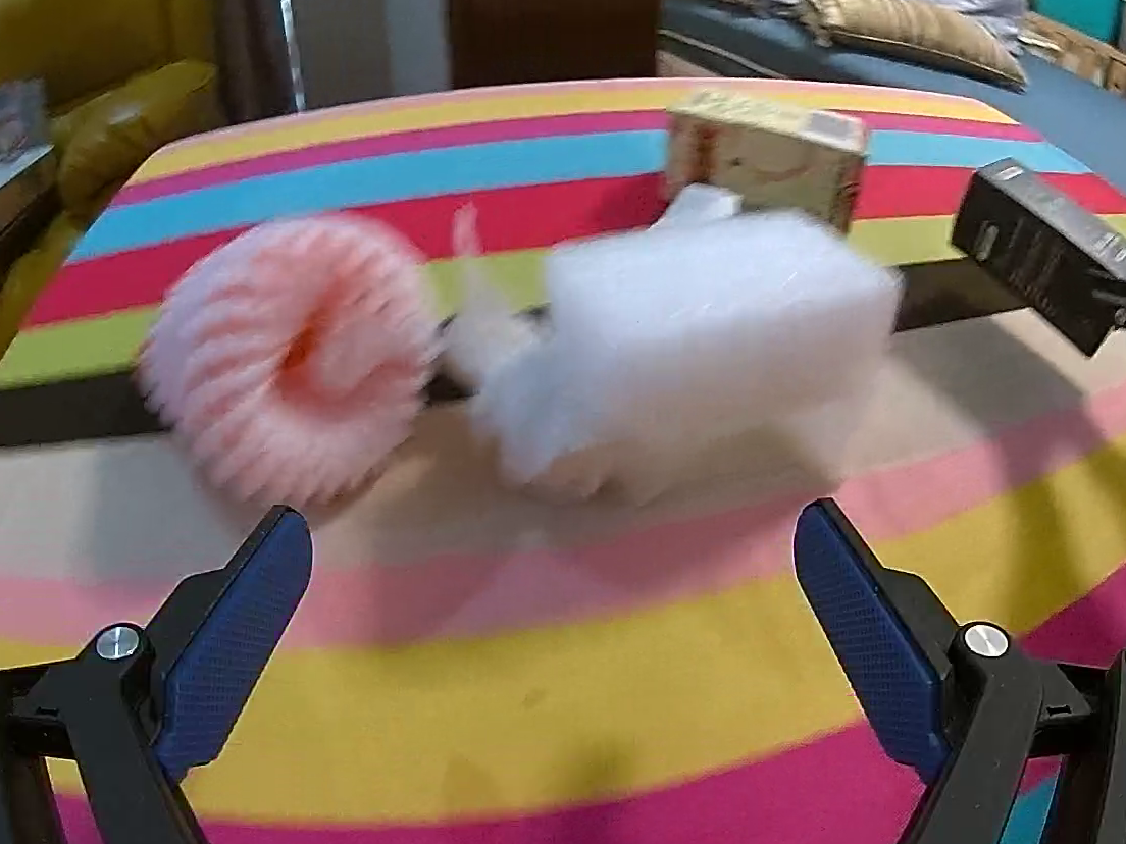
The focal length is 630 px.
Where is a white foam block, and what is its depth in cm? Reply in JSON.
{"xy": [684, 337], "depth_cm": 13.6}
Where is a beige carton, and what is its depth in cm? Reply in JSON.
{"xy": [775, 154], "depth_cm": 27.3}
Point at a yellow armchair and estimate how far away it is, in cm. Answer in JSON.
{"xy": [106, 15], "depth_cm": 97.5}
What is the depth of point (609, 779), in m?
0.12
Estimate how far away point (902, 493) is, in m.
0.17
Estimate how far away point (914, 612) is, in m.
0.07
